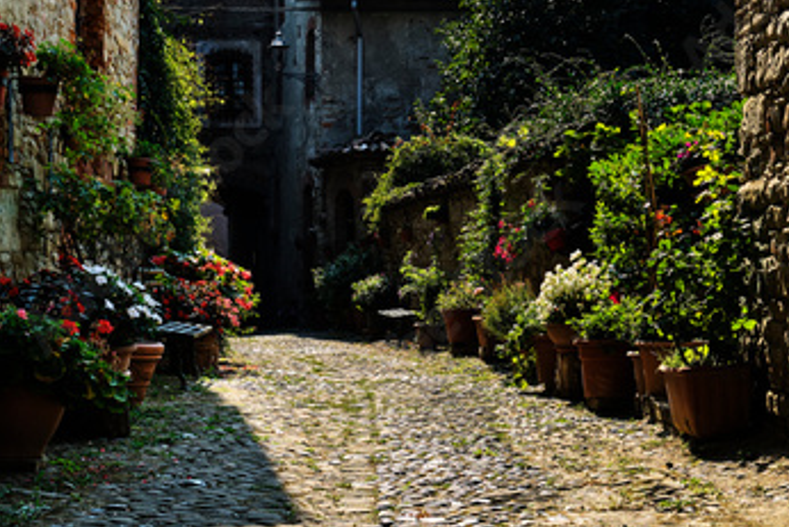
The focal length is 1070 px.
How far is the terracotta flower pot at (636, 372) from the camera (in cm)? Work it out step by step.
Opposite edges: (632, 349), (643, 395)
Actual size ≈ 33.9 cm
Size in the image = sqrt((643 - 632)^2 + (395 - 349)^2) = 47 px
Depth = focal length * actual size / size in the image = 1070 * 33.9 / 47 = 771.8 cm
